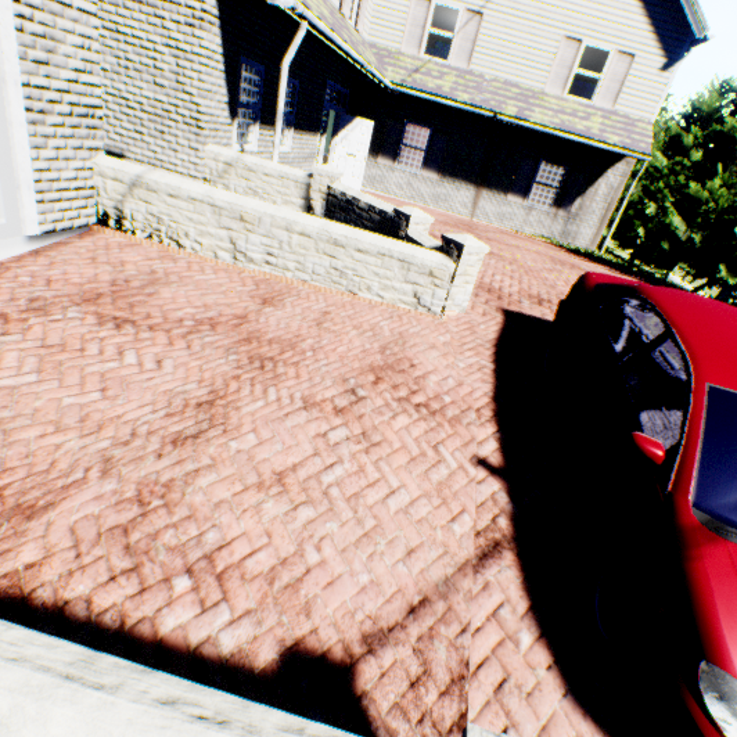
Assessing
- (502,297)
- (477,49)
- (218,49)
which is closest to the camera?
(502,297)

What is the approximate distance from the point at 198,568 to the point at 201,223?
4.56 metres

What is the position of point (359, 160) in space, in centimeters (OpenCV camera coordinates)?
(-27, -717, 1536)

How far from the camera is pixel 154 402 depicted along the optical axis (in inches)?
147

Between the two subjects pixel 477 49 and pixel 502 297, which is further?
pixel 477 49

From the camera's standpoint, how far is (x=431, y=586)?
306 cm

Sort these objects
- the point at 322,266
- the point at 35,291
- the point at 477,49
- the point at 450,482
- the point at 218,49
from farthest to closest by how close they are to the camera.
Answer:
the point at 477,49 > the point at 218,49 > the point at 322,266 > the point at 35,291 > the point at 450,482

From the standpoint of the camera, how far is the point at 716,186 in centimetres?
2024

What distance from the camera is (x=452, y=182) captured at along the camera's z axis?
16.4 meters

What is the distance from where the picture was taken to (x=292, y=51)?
7550 mm

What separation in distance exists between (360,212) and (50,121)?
399 cm

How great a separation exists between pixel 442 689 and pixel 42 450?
3.05 m

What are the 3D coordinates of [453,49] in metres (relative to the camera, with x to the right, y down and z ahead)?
(2.87, -10.64, 14.69)

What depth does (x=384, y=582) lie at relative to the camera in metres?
2.99

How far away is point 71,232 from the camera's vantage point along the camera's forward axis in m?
6.00

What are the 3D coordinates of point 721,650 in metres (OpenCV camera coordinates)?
(1.83, 1.46, 2.17)

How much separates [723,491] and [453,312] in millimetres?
3593

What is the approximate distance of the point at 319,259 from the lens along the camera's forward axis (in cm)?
577

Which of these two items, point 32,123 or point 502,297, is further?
point 502,297

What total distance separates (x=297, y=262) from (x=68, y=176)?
2.84 m

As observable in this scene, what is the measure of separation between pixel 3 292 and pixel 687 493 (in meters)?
6.21

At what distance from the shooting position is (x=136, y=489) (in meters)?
3.02

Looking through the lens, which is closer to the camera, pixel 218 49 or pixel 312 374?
pixel 312 374
